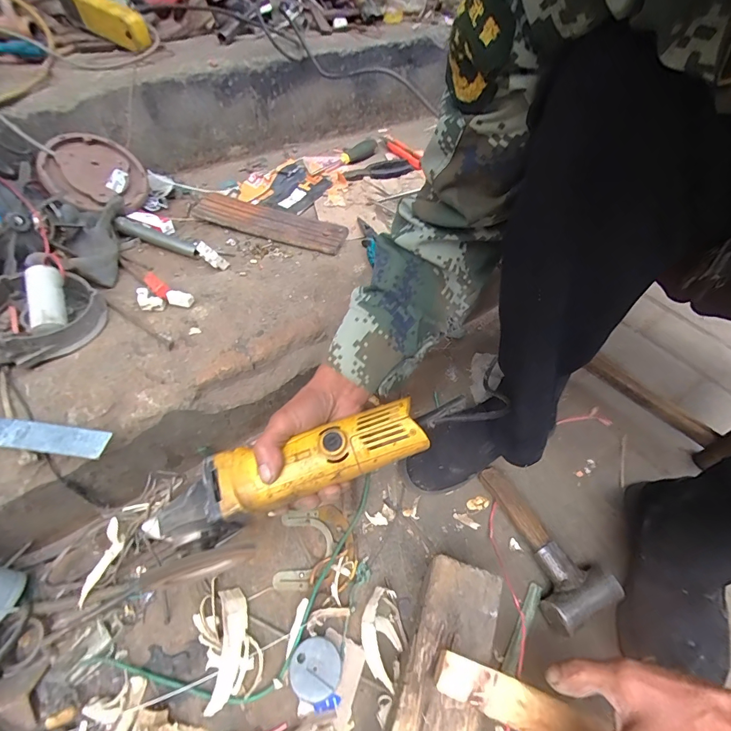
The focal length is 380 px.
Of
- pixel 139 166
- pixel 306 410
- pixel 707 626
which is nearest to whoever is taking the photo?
pixel 306 410

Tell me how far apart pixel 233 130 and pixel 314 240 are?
1.273 feet

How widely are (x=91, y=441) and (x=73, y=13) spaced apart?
1.021 meters

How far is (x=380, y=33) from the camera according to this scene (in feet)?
2.985

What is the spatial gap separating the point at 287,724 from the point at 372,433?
31.3cm

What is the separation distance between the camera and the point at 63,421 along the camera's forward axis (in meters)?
0.423

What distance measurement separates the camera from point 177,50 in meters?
0.768

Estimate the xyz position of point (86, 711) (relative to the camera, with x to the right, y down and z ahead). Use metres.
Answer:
(-0.274, 0.340, 0.370)

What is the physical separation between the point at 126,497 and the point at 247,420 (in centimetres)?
18.1

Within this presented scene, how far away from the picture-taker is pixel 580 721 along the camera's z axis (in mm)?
333

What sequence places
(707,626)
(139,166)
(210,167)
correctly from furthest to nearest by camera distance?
(210,167) > (139,166) > (707,626)

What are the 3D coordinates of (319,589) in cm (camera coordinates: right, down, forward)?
(-5.6, 27.0, 45.4)

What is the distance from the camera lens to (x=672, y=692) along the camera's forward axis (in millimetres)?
265

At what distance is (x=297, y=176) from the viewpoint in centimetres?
76.0

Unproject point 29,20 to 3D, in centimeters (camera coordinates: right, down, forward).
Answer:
(-65.1, -67.0, 73.1)

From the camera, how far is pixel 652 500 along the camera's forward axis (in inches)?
18.45

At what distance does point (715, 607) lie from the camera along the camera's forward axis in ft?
1.379

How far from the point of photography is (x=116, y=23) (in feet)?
2.412

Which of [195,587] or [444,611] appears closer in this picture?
[444,611]

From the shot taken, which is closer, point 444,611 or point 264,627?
point 444,611

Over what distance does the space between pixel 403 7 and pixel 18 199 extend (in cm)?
104.8

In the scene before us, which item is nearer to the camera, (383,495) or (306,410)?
(306,410)

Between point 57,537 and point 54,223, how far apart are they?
0.421 m
